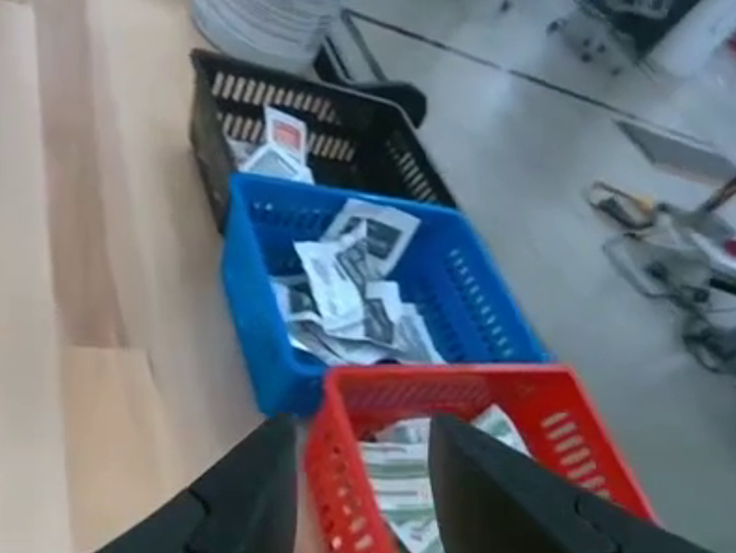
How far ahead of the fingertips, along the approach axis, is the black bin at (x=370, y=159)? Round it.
roughly 35cm
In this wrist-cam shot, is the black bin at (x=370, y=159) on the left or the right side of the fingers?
right
